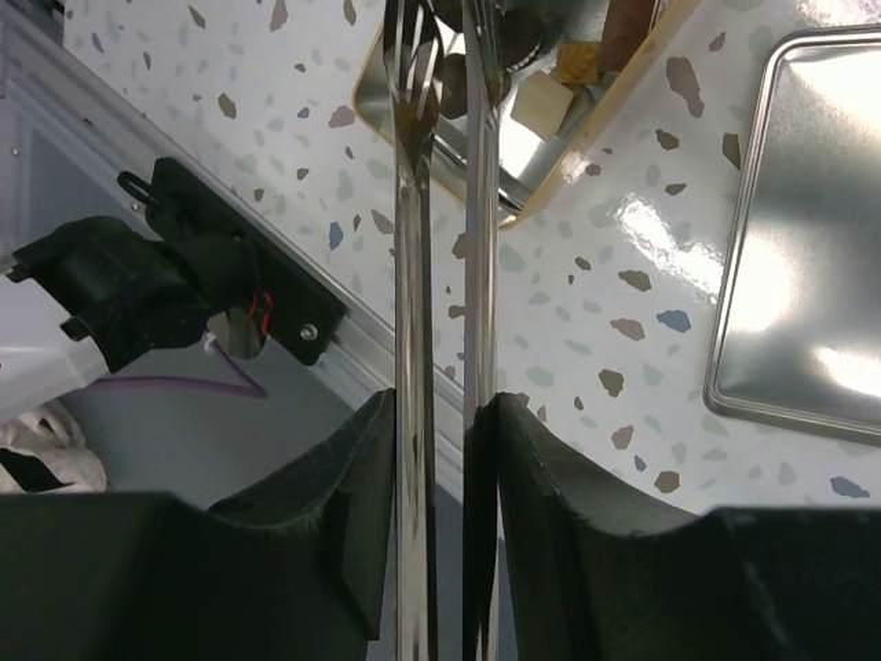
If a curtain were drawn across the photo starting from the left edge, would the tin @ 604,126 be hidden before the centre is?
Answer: No
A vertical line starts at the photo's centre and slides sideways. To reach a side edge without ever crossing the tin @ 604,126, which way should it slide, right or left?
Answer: Left
